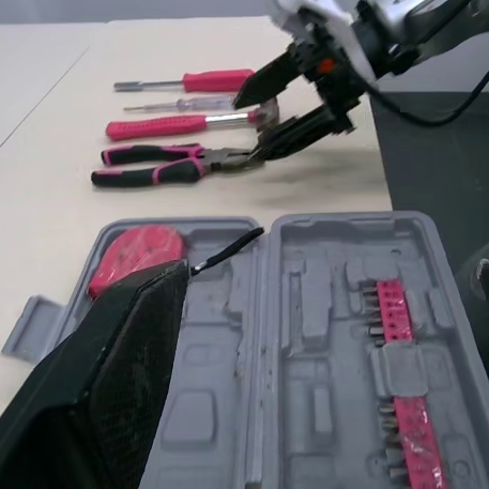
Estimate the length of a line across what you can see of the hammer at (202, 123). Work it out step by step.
Actual size: about 17.4 cm
Edge pixels: (110, 137), (279, 112)
Apparent size = sqrt((279 - 110)^2 + (137 - 112)^2) = 171 px
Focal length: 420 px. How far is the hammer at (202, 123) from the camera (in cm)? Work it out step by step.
Distance from the camera = focal length * actual size / apparent size = 420 * 17.4 / 171 = 42.7 cm
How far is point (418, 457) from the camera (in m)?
0.200
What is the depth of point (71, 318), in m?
0.258
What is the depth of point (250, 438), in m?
0.205
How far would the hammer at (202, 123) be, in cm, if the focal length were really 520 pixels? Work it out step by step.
Distance from the camera = focal length * actual size / apparent size = 520 * 17.4 / 171 = 52.9 cm
